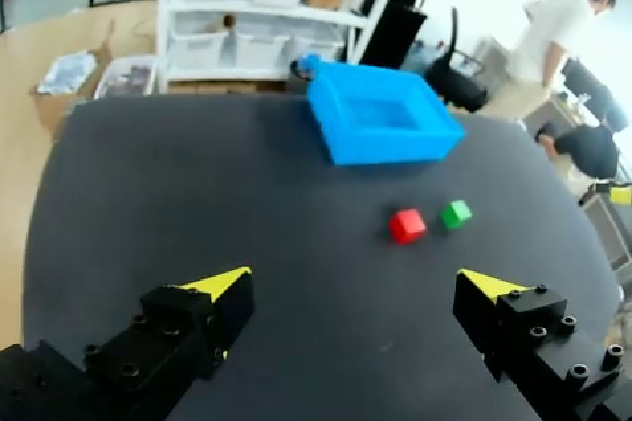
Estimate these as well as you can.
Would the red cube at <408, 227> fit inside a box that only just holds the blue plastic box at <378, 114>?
yes
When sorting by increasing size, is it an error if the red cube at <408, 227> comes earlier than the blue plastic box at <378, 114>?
no
